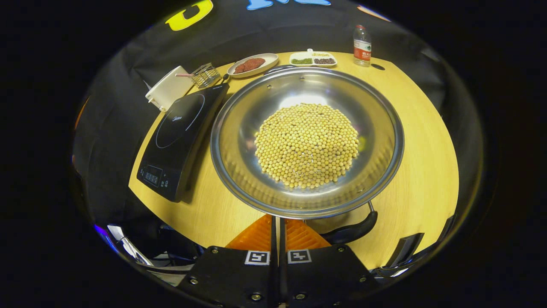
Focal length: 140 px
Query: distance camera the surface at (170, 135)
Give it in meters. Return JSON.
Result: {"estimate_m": 0.273}
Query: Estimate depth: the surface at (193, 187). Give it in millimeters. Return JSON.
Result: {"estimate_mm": 256}
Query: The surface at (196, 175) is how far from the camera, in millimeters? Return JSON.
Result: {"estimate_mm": 267}
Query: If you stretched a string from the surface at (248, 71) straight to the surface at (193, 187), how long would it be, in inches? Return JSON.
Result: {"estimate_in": 16.2}
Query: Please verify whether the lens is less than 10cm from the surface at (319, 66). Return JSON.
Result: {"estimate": false}
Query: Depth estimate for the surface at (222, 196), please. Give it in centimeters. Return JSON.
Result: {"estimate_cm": 23.1}
